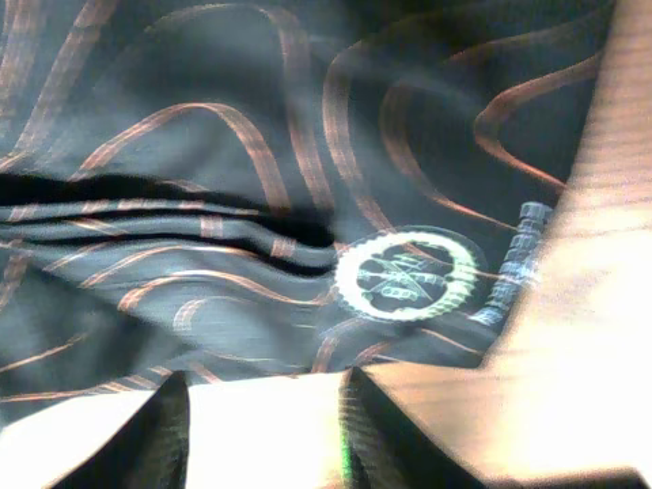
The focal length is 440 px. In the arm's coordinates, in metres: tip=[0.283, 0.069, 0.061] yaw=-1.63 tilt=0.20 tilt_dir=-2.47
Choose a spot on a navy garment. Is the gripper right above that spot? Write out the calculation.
Navy garment: pixel (228, 192)
Where the gripper would land: (242, 255)
Error right in the image: about -0.003 m
Error up in the image: about 0.021 m
Image right, in the arm's axes = (cos(yaw), sin(yaw)) = (cos(-1.63), sin(-1.63)) = (-0.059, -0.998)
Image up, in the arm's axes = (-sin(yaw), cos(yaw)) = (0.998, -0.059)
Move = error right * image right + error up * image up = -0.003 * (-0.059, -0.998) + 0.021 * (0.998, -0.059) = (0.021, 0.002) m
Goal = tip + move = (0.283, 0.069) + (0.021, 0.002) = (0.304, 0.071) m
Length of the move = sqrt(0.021^2 + 0.002^2) = 0.021 m
Lined up (within 0.02 m)? 0.021 >= 0.02, so no
